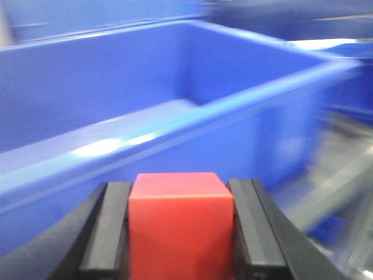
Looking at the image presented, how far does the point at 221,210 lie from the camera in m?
0.094

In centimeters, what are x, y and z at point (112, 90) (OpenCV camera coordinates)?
(-12.9, -7.0, 55.1)

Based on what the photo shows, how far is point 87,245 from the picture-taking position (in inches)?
3.03

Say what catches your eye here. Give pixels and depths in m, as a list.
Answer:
- red cube [181, 224]: 0.093 m
- blue bin [175, 122]: 0.238 m

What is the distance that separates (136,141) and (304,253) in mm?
166

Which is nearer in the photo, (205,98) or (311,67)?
(311,67)

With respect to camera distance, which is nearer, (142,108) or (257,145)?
(257,145)

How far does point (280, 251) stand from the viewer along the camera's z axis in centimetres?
7.2

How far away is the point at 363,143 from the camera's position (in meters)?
0.467

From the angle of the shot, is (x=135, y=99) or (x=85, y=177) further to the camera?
(x=135, y=99)

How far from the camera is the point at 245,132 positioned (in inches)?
11.62

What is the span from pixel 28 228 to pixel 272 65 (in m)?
0.379

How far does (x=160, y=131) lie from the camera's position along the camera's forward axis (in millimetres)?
231

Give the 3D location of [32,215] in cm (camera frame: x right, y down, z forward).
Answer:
(-10.1, 6.1, 19.8)

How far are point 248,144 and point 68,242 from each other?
0.261 meters

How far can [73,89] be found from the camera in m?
0.508

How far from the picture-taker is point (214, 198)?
0.093 m

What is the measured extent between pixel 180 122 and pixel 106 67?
0.333 metres
